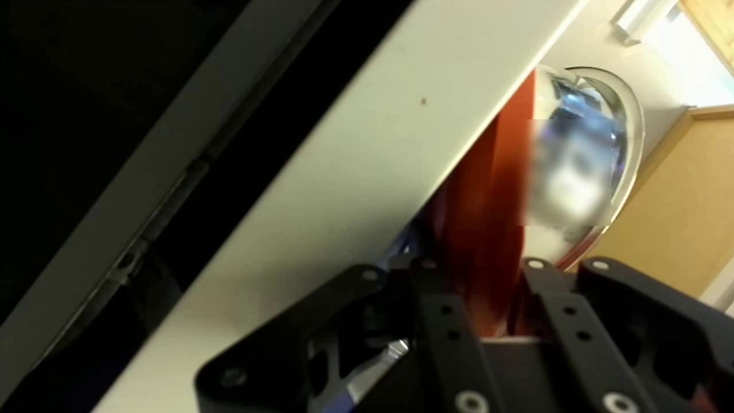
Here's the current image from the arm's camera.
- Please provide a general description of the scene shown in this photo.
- The photo is a tilted close-up in which a black gripper reaches in from the bottom edge, next to an orange-red object. A pale panel runs diagonally across the view, with a dark area to its left. A shiny, rounded metallic item, partly blurred, and a light brown surface appear on the right.
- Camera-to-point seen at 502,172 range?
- 5.0 in.
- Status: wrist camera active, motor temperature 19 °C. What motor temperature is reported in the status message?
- The reported motor temperature is 19 °C.
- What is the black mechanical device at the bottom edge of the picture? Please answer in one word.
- Gripper
